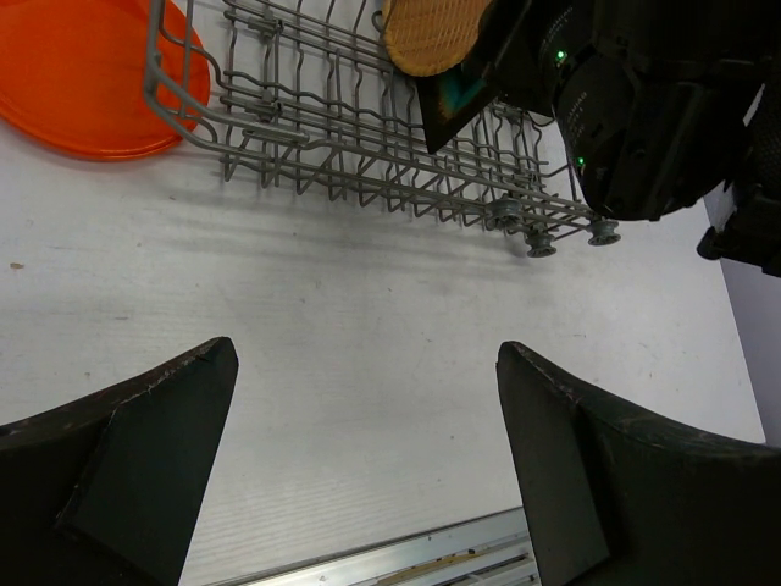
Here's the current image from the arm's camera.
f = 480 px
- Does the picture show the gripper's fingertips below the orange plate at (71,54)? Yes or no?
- yes
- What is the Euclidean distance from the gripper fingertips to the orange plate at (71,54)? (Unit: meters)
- 0.332 meters
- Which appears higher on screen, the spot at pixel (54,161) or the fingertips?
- the spot at pixel (54,161)
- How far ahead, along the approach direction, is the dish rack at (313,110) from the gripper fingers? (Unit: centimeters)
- 30.8 centimeters
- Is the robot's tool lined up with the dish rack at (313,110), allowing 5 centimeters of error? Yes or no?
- no
